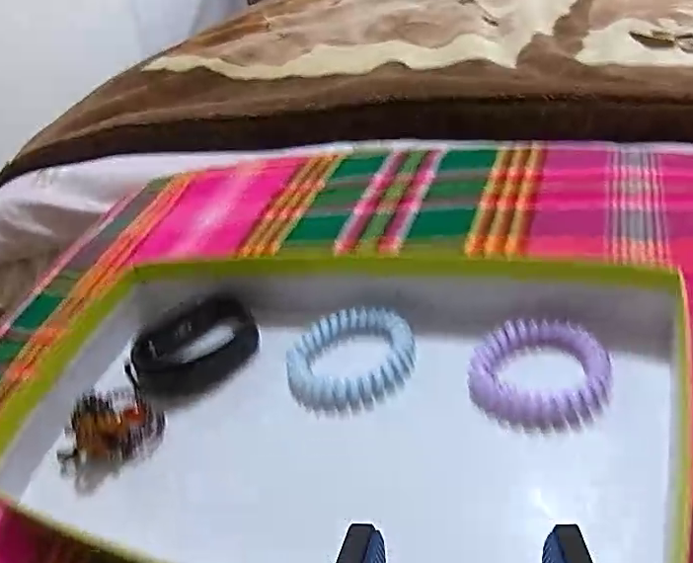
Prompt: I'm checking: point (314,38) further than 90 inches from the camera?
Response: no

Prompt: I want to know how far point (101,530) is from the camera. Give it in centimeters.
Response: Roughly 22 centimeters.

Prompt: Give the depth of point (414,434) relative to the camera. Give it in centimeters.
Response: About 22 centimeters.

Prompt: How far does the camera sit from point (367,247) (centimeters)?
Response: Roughly 33 centimeters from the viewpoint.

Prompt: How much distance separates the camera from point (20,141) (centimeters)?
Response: 151 centimeters or so.

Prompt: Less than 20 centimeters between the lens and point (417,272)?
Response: no

